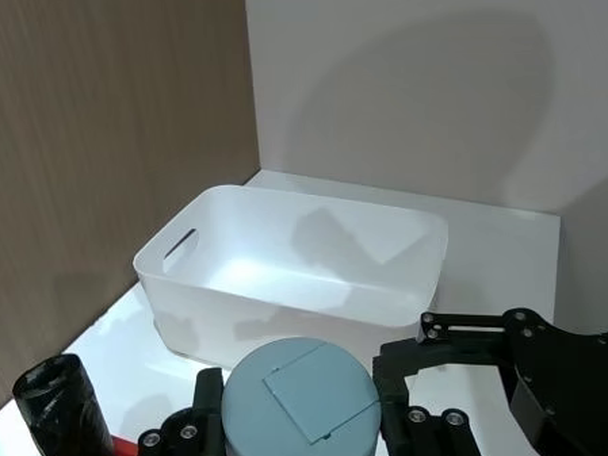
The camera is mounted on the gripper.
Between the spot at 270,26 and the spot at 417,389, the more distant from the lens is the spot at 270,26.
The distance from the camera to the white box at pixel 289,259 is 69 centimetres.
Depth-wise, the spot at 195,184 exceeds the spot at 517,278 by 11 centimetres.
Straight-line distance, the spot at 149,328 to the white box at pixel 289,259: 19 centimetres.
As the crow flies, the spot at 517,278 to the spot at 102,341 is 51 centimetres.
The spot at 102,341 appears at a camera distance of 61 centimetres.
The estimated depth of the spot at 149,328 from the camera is 63 centimetres.
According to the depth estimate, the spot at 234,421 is 17 centimetres from the camera.
